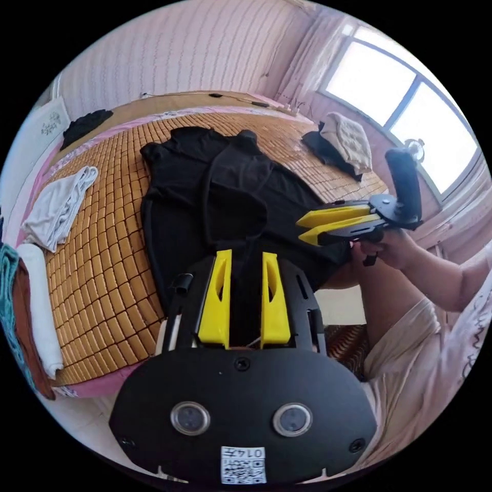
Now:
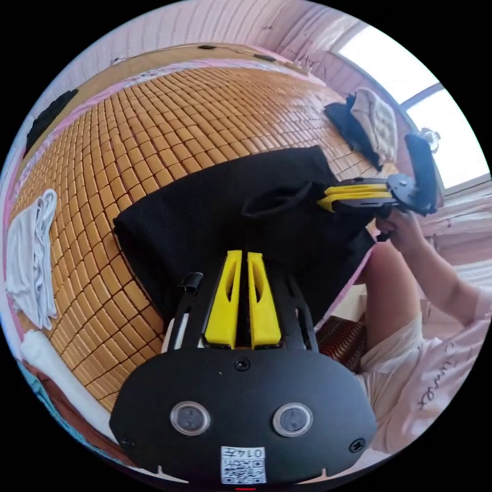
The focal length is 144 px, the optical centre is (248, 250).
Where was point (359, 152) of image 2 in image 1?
[333, 166]
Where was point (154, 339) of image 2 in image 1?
[128, 256]
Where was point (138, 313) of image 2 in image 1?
[127, 236]
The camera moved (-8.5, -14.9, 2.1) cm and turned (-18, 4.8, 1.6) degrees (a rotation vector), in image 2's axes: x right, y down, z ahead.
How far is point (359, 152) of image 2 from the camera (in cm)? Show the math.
Match in image 1: (333, 166)
Lens distortion: too large to triangulate
Depth ≈ 35.1 cm
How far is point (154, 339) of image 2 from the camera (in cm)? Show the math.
Match in image 1: (128, 256)
Lens distortion: too large to triangulate
Depth ≈ 13.6 cm
